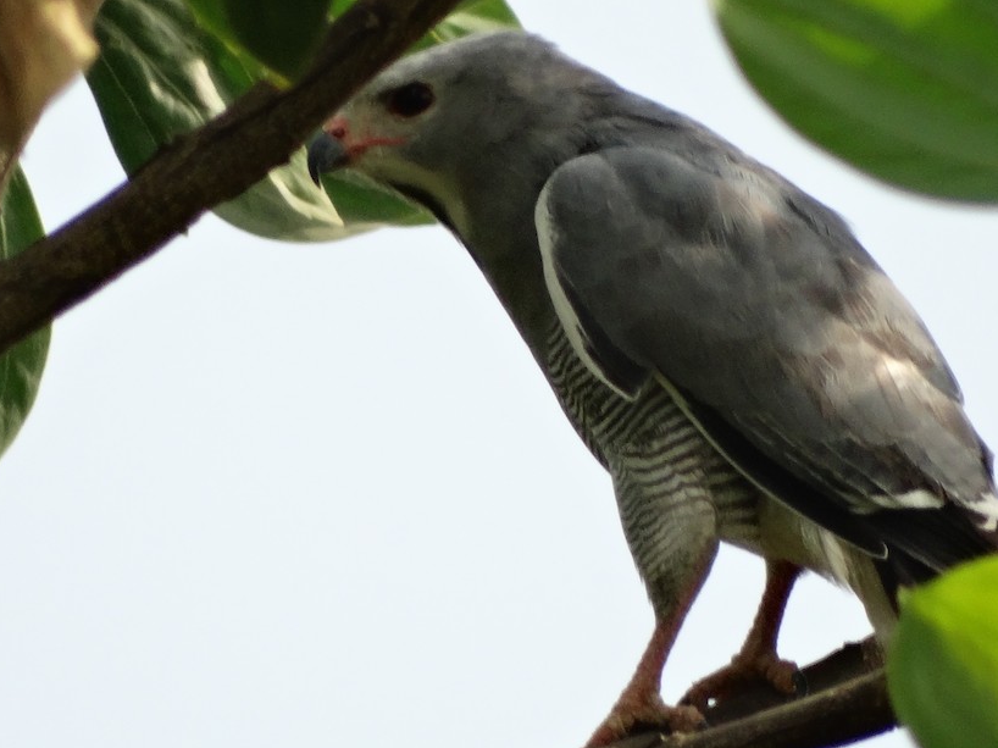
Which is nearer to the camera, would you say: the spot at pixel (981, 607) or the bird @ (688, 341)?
spot at pixel (981, 607)
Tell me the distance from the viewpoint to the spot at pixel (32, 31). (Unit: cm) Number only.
48.7
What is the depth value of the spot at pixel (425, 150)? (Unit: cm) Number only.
98.0
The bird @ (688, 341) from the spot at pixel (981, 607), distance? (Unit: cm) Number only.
44.8
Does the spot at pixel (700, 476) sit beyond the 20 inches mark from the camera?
yes
